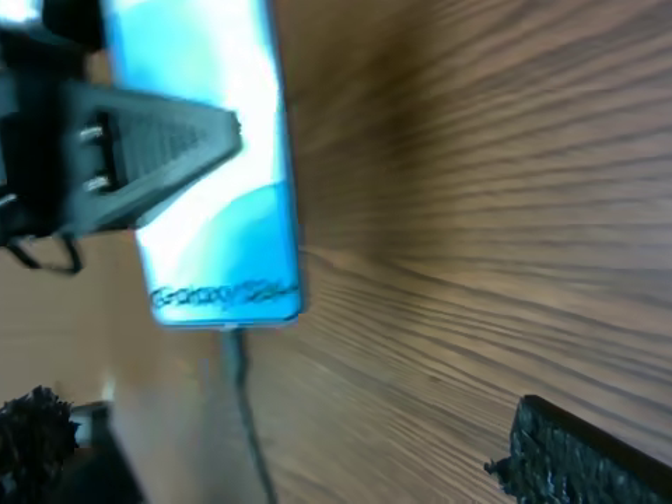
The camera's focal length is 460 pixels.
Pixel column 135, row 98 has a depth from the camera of 168 mm.
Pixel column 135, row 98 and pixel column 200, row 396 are 402 mm apart.
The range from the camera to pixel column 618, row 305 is 177 mm.
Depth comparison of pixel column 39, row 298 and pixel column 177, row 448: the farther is pixel column 39, row 298.
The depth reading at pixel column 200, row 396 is 495 mm.
